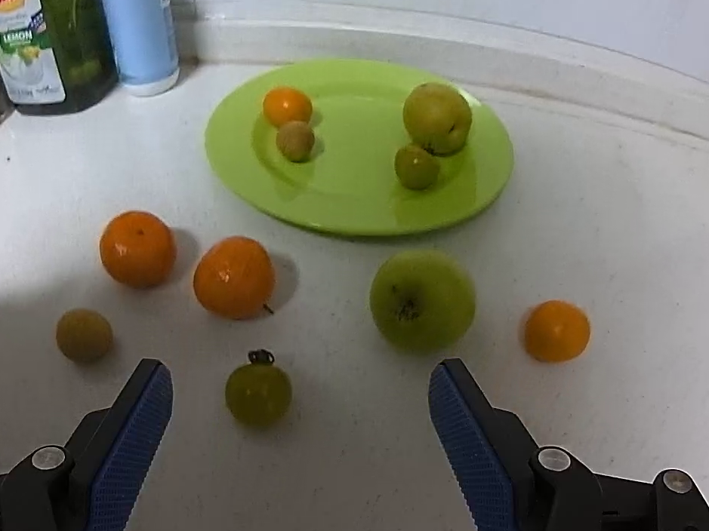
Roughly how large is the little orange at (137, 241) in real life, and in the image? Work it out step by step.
Physical size ≈ 4.0 cm
Opposite edges: (137, 211), (137, 287)
Apparent size = 287 − 211 = 76 px
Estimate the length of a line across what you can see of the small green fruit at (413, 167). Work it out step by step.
Physical size ≈ 3.0 cm
Opposite edges: (396, 155), (434, 182)
Apparent size = √((434 − 396)² + (182 − 155)²) = 47 px
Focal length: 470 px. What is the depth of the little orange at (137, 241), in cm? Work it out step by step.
Depth = focal length × physical size ÷ apparent size = 470 × 4.0 ÷ 76 = 24.7 cm
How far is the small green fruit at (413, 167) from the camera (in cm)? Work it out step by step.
Depth = focal length × physical size ÷ apparent size = 470 × 3.0 ÷ 47 = 30.0 cm
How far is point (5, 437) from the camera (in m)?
0.184
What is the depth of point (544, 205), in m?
0.293
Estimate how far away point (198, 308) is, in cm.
24.1
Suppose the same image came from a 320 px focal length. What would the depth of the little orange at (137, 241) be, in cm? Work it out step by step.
Depth = focal length × physical size ÷ apparent size = 320 × 4.0 ÷ 76 = 16.8 cm
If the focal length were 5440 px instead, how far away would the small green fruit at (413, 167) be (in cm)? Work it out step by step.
Depth = focal length × physical size ÷ apparent size = 5440 × 3.0 ÷ 47 = 347.2 cm
